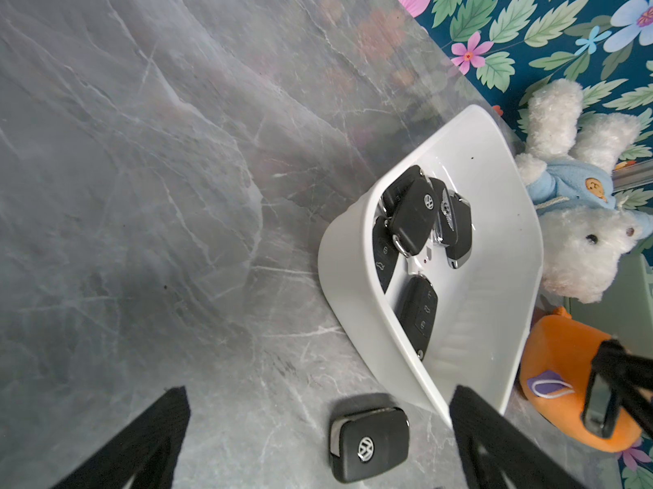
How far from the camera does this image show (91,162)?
0.13 m

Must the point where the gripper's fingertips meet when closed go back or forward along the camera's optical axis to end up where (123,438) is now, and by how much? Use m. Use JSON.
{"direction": "back", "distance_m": 0.025}

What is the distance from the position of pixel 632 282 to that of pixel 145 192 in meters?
0.66

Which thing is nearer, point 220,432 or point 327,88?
point 220,432

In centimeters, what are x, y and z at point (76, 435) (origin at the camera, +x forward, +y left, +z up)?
(11.1, 10.2, -7.4)

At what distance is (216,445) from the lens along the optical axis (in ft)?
0.45

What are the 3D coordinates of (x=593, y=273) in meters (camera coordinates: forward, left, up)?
(0.349, -0.341, -0.034)

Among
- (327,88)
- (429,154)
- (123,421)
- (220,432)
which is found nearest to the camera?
(123,421)

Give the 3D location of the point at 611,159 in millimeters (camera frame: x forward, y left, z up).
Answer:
(432, -450, 126)

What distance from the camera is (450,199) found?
0.28m

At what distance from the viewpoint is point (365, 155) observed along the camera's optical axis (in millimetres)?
249

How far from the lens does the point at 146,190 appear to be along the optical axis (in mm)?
143

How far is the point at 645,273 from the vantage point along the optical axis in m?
0.44

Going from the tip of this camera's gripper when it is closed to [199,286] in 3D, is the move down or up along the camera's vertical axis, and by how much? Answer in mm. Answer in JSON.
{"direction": "up", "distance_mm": 29}

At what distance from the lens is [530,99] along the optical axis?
1.444 ft

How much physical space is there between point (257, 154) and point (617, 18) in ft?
1.75

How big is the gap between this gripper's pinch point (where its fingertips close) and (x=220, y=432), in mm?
82

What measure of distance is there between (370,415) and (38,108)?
0.24m

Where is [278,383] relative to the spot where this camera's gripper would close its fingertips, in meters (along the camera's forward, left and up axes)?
(0.068, 0.028, -0.027)

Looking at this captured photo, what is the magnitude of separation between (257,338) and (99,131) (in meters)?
0.13

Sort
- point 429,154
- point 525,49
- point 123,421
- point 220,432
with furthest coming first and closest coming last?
point 525,49, point 429,154, point 220,432, point 123,421

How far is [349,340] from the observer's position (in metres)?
0.20

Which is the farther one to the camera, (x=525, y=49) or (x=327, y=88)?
(x=525, y=49)

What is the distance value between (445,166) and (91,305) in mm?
308

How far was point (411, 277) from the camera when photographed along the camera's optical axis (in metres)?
0.25

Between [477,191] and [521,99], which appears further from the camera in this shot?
[521,99]

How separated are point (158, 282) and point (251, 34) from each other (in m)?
0.18
